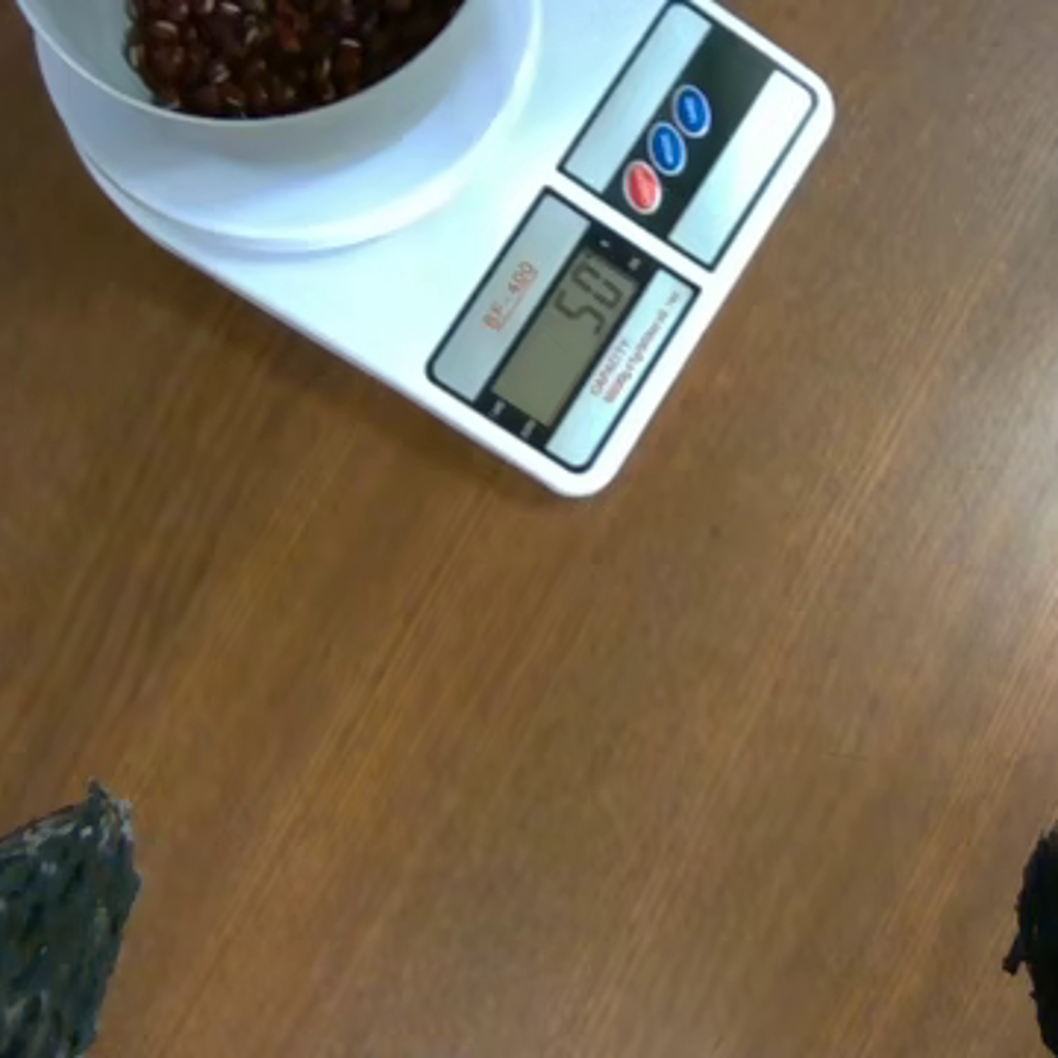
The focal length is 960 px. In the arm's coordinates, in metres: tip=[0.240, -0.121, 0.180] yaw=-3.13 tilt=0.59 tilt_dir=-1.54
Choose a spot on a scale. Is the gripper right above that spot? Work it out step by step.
Scale: at (504, 248)
Going straight down, the gripper lands at: (593, 730)
Offset right in the image ~ -0.027 m
Offset up in the image ~ 0.138 m
Image right, in the arm's axes = (cos(yaw), sin(yaw)) = (cos(-3.13), sin(-3.13)) = (-1.000, -0.012)
Image up, in the arm's axes = (-sin(yaw), cos(yaw)) = (0.012, -1.000)
Move = offset right * image right + offset up * image up = -0.027 * (-1.000, -0.012) + 0.138 * (0.012, -1.000) = (0.029, -0.138) m
Target = tip + move = (0.240, -0.121) + (0.029, -0.138) = (0.269, -0.259) m
Length of the move = sqrt(0.029**2 + (-0.138)**2) = 0.141 m
Lined up (within 0.02 m)? 0.141 >= 0.02, so no
